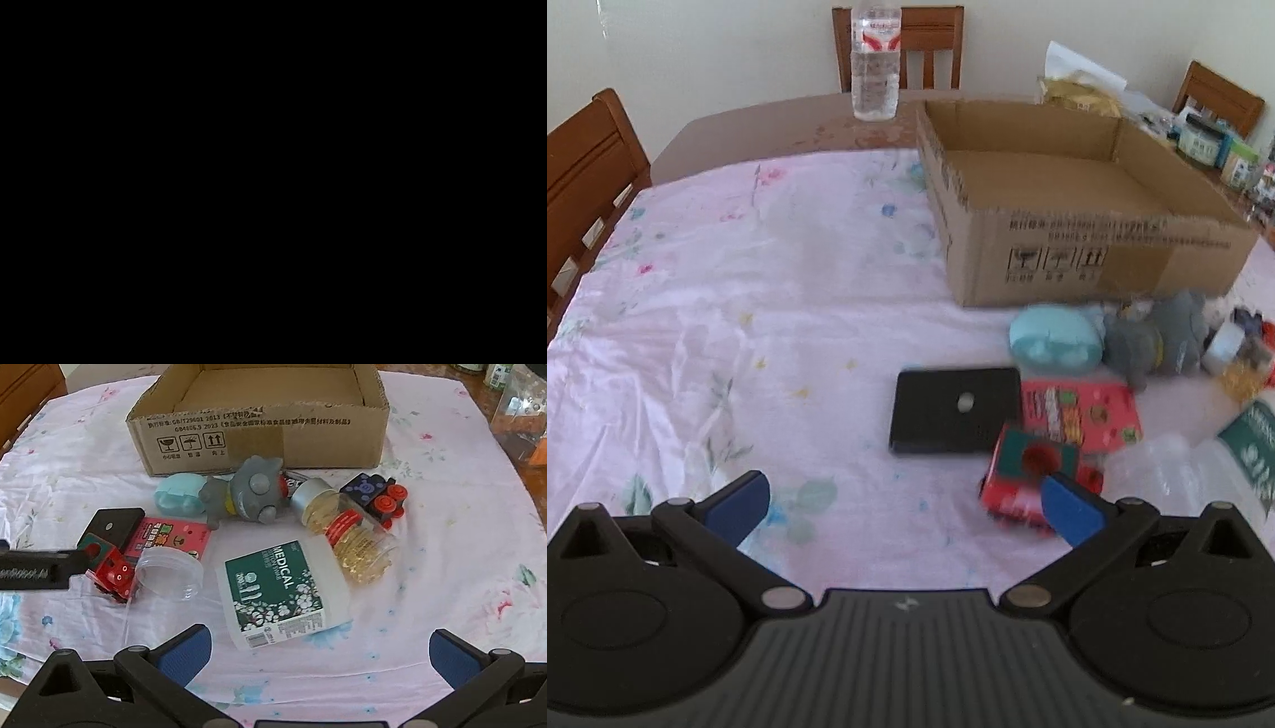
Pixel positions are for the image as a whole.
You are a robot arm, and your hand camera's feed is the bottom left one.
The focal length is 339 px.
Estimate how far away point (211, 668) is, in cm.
22.1
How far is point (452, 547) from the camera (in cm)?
29.4
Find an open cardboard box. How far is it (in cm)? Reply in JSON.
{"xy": [260, 435], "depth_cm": 29.7}
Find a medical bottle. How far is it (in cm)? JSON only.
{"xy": [282, 593], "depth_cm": 21.4}
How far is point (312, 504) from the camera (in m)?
0.266
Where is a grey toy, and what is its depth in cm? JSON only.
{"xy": [251, 494], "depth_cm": 26.1}
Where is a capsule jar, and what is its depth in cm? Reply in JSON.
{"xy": [354, 534], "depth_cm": 24.4}
